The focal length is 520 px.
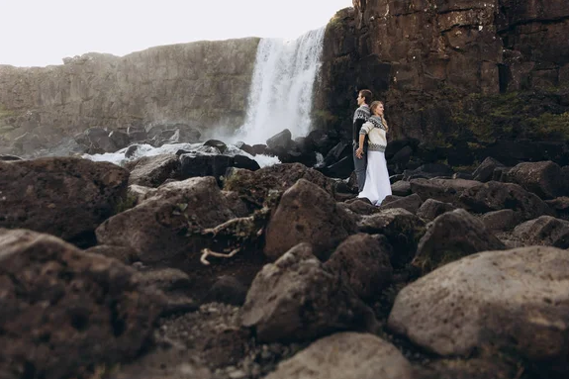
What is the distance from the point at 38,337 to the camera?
2753mm

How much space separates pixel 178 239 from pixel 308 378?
7.10 ft

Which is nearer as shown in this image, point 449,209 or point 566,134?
point 449,209

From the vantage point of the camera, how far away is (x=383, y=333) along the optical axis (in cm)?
371

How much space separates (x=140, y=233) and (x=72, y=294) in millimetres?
1682

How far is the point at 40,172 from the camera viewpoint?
15.8 feet

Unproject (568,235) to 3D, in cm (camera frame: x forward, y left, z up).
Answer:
(708, -384, -62)

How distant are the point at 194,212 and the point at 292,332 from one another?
188 cm

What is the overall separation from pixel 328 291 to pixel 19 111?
58933 mm

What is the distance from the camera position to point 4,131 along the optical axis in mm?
52555

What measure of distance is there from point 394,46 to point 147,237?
74.8 feet

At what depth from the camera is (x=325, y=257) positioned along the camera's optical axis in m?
4.66

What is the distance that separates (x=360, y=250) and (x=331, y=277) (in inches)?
33.3

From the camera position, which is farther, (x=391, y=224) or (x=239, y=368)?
(x=391, y=224)

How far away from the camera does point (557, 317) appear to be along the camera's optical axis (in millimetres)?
3429

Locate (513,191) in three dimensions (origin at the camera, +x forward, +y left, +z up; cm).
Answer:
(1020, -445, -4)

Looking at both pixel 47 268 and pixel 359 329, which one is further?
pixel 359 329

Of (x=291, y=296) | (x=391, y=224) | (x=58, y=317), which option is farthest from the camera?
(x=391, y=224)

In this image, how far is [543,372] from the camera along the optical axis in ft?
11.2

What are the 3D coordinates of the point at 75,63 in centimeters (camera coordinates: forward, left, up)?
(5357, 2130, 1282)

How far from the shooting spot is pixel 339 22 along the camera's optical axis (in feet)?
98.8

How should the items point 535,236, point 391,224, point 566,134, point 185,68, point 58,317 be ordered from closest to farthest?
point 58,317
point 391,224
point 535,236
point 566,134
point 185,68

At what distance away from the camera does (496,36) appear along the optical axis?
2428 centimetres
